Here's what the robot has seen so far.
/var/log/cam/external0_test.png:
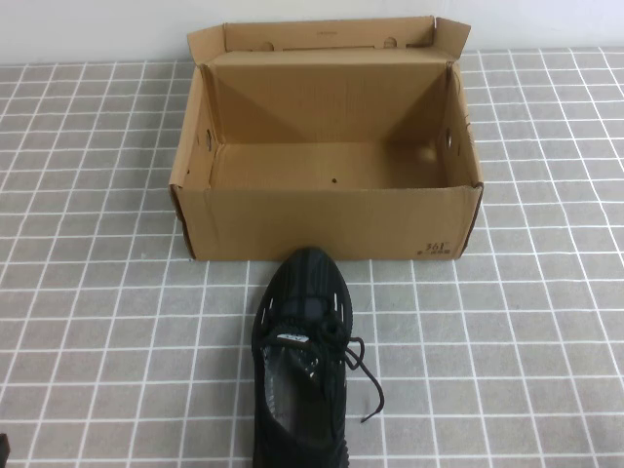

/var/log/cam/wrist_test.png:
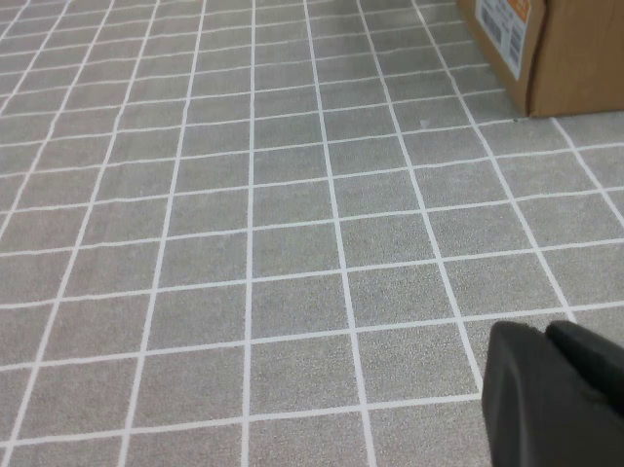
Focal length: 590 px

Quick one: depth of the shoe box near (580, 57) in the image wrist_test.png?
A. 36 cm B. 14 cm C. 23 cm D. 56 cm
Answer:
A. 36 cm
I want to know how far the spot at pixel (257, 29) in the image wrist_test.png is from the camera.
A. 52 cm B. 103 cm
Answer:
A. 52 cm
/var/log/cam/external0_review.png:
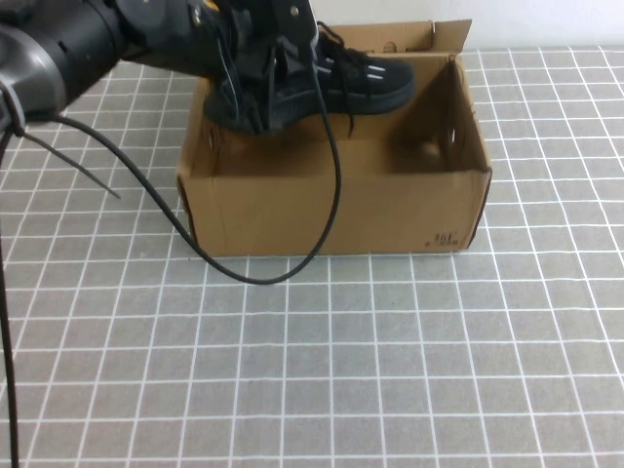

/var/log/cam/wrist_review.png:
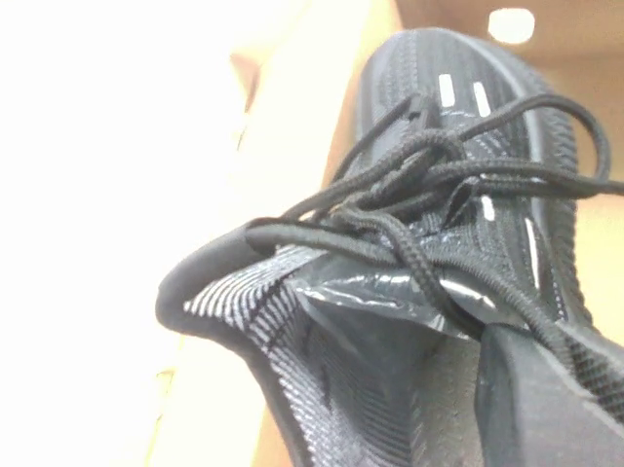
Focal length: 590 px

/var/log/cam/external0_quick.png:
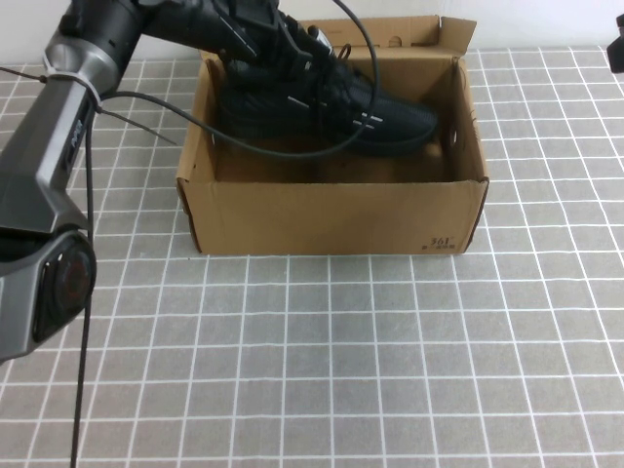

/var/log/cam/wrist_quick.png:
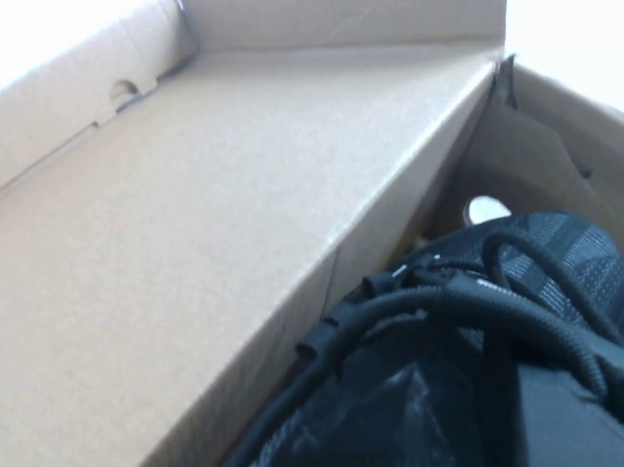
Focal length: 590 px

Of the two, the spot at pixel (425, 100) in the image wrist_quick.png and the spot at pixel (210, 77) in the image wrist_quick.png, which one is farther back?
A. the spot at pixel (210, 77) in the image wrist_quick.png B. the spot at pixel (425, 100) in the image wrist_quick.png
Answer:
A. the spot at pixel (210, 77) in the image wrist_quick.png
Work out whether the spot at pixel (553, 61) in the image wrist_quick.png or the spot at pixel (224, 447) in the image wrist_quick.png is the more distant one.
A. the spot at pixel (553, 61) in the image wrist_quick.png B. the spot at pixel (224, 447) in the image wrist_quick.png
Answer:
A. the spot at pixel (553, 61) in the image wrist_quick.png
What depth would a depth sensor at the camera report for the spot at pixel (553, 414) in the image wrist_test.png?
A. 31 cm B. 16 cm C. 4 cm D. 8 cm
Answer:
D. 8 cm
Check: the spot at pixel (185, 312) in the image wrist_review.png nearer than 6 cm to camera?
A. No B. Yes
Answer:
A. No
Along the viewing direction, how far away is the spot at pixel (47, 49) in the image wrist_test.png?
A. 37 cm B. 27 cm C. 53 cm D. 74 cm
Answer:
C. 53 cm
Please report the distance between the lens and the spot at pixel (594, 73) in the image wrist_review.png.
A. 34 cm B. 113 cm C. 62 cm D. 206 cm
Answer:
A. 34 cm
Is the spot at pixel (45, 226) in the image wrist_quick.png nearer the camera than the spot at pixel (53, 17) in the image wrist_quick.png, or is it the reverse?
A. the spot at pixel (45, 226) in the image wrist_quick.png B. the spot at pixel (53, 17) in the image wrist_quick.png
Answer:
A. the spot at pixel (45, 226) in the image wrist_quick.png
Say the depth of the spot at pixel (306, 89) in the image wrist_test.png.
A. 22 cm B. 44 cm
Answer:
B. 44 cm
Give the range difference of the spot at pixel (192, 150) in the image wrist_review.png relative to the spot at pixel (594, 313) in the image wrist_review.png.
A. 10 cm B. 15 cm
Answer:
B. 15 cm
